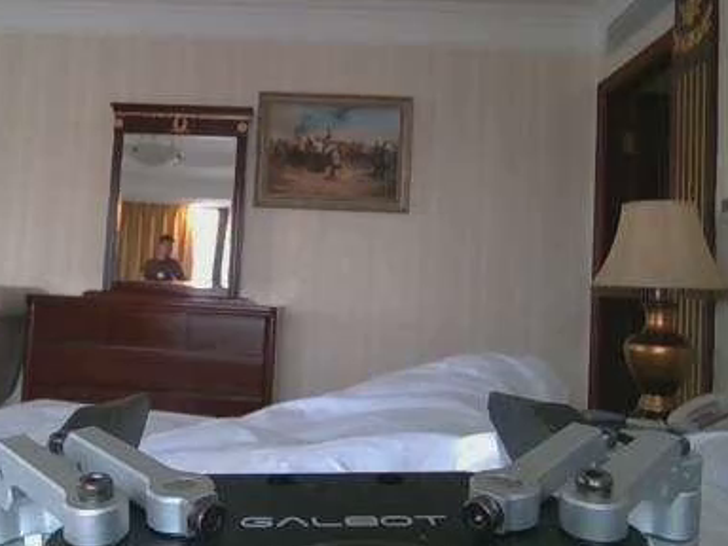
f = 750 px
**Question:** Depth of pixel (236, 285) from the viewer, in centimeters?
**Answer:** About 367.3 centimeters

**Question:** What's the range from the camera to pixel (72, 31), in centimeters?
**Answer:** About 368.4 centimeters

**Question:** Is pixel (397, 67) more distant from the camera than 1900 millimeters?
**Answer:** Yes

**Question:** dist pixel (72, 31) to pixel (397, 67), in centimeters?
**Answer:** About 168.8 centimeters

